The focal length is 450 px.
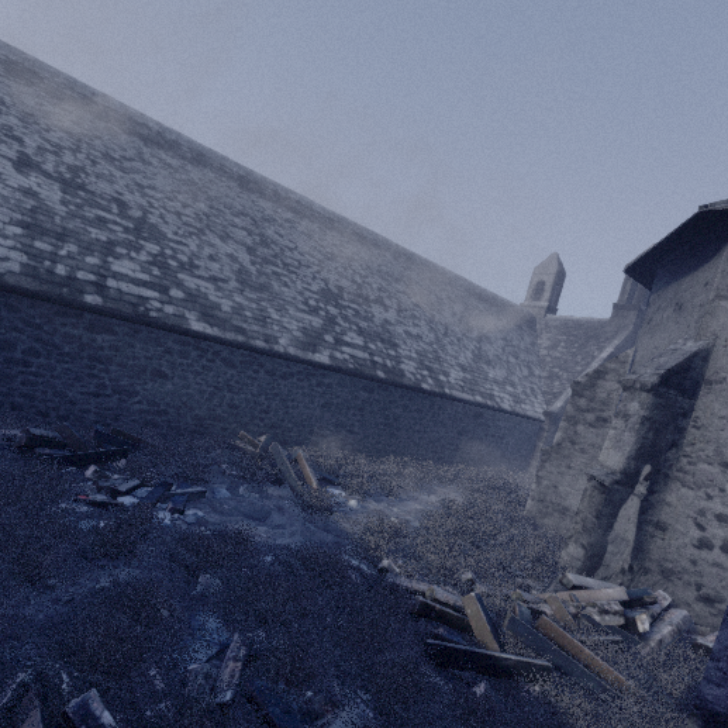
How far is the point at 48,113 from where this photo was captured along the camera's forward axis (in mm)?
12390

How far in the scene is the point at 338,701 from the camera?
3.60 meters

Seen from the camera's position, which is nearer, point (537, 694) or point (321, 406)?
point (537, 694)

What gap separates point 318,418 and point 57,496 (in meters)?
7.55

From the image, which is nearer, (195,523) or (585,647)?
(585,647)

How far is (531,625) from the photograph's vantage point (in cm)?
541

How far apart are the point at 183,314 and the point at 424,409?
8520 mm

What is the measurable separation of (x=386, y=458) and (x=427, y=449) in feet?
6.54

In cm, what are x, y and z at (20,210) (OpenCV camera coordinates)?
(-716, -315, 953)

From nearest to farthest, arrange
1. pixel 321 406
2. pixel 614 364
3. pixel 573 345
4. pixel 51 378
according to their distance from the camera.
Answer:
pixel 51 378, pixel 614 364, pixel 321 406, pixel 573 345

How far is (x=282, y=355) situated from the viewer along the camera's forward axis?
1184 centimetres

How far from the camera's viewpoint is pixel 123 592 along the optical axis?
13.9 ft

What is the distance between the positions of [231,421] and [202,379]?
136 cm

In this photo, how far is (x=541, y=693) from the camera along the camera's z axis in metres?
4.27

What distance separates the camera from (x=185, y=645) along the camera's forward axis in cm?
365

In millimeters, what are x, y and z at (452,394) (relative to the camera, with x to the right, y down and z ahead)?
(3149, 1163, 16064)

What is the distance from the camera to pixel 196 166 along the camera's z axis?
15.6 meters

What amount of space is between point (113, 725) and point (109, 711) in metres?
0.16

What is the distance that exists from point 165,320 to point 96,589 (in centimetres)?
687

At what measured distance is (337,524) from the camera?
8.26 meters

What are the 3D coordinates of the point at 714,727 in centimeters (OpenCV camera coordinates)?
(311, 323, 380)

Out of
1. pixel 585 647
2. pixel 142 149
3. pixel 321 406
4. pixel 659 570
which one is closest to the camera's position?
pixel 585 647

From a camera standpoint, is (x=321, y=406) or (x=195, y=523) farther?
(x=321, y=406)
